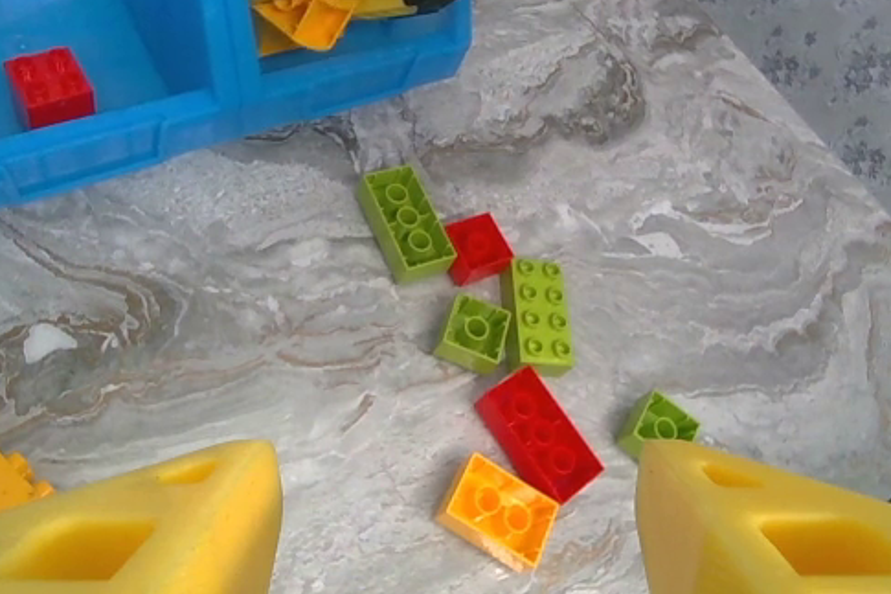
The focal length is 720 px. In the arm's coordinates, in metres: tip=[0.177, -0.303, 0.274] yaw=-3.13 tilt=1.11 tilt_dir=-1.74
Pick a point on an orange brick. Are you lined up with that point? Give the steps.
Orange brick: pixel (498, 510)
Going straight down, the gripper lands: below the image
Error right in the image ≈ 0.104 m
Error up in the image ≈ 0.060 m
Image right, in the arm's axes = (cos(yaw), sin(yaw)) = (cos(-3.13), sin(-3.13)) = (-1.000, -0.012)
Image up, in the arm's axes = (-sin(yaw), cos(yaw)) = (0.012, -1.000)
Move = error right · image right + error up · image up = 0.104 · (-1.000, -0.012) + 0.060 · (0.012, -1.000) = (-0.103, -0.061) m
Goal = tip + move = (0.177, -0.303) + (-0.103, -0.061) = (0.074, -0.364) m
Distance to move = √((-0.103)² + (-0.061)²) = 0.120 m
Lined up (within 0.02 m)? 0.120 ≥ 0.02, so no
